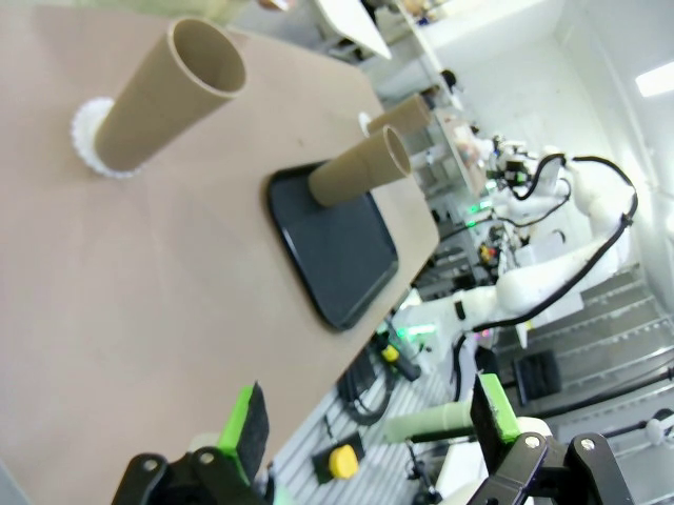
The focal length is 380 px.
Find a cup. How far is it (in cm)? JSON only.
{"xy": [377, 162], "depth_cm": 55.3}
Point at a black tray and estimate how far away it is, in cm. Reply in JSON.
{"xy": [340, 247], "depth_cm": 65.8}
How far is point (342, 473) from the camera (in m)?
0.630
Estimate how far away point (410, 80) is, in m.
3.499
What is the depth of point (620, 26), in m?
2.607
